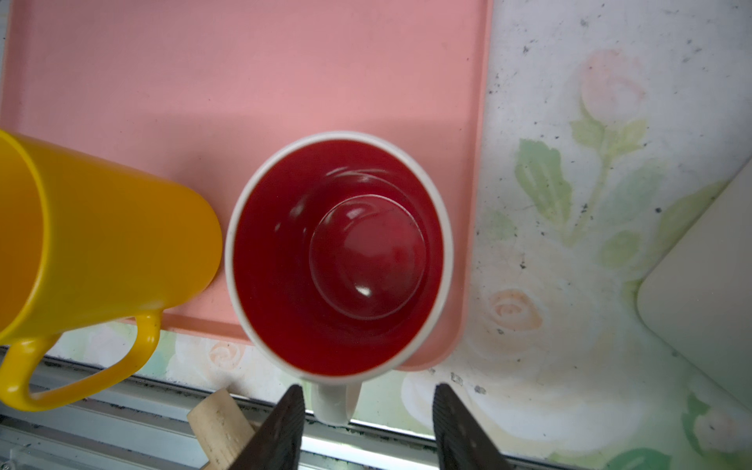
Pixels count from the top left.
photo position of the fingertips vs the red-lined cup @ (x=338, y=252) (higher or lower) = lower
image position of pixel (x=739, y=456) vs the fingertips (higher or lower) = lower
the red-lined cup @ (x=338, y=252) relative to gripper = 21 mm left; 10 mm up; 84 mm forward
